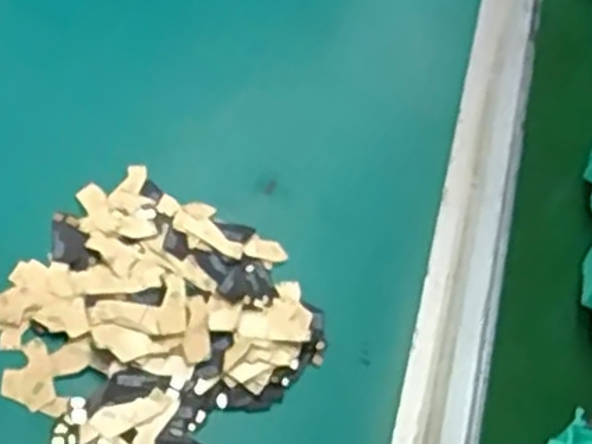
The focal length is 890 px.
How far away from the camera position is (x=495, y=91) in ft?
1.931

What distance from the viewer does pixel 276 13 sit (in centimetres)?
83.7

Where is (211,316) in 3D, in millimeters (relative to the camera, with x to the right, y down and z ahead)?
(-42, 47, 427)

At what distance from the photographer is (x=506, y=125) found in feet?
1.895

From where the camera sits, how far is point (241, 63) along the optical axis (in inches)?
32.83

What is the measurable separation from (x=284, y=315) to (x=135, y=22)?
1.604 feet

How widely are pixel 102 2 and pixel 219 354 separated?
1.744ft

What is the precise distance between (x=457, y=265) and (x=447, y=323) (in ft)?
0.135

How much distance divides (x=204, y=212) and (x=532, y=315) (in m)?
0.202

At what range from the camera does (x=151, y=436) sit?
39.3 centimetres

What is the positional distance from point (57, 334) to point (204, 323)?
7.0cm

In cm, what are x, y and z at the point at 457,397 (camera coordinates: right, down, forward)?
(8.0, 8.8, 44.2)

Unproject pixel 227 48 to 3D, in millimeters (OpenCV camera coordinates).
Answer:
(-64, -156, 824)

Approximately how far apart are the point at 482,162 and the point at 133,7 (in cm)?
43.5

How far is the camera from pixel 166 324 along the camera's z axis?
0.416 meters

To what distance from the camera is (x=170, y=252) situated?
0.454 m

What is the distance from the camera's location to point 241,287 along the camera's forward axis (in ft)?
1.466

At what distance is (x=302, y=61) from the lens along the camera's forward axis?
0.824 metres
